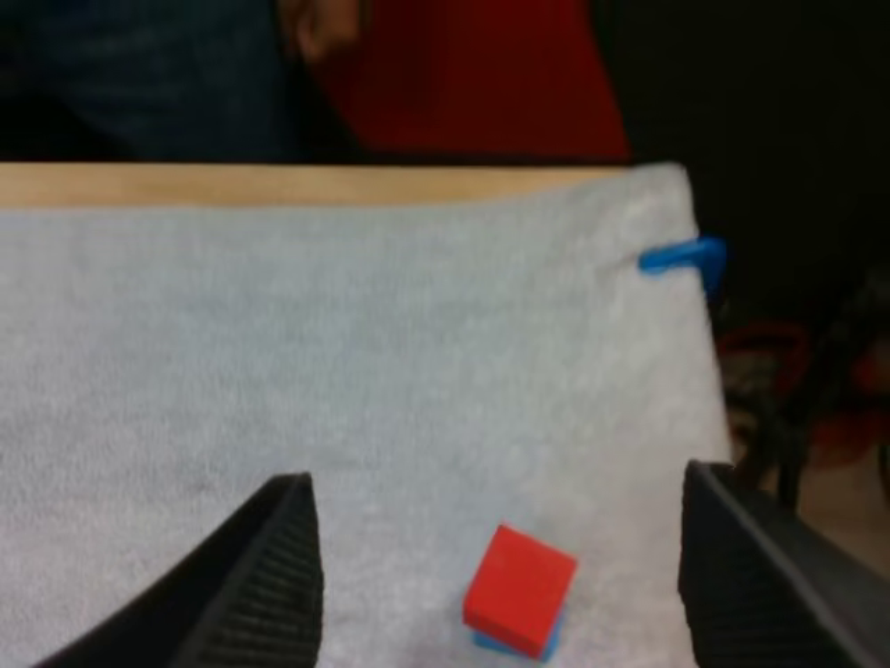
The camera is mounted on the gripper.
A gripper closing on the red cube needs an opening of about 39 mm.
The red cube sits 371 mm from the camera.
